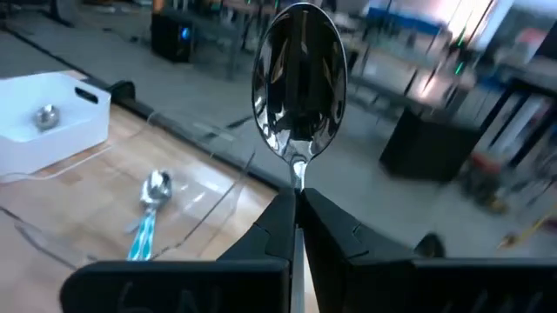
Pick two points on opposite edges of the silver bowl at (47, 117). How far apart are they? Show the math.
Physical span ≈ 4.3 cm
Edge pixels: (36, 125), (57, 109)
Span in pixels = √((57 − 36)² + (125 − 109)²) = 26 px
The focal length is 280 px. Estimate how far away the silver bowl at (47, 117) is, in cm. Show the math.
Depth = focal length × physical span / span in pixels = 280 × 4.3 / 26 = 46.3 cm
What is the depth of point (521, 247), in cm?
200.1
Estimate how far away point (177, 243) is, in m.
0.365
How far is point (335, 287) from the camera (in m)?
0.069
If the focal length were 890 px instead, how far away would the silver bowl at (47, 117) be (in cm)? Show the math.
Depth = focal length × physical span / span in pixels = 890 × 4.3 / 26 = 147.2 cm
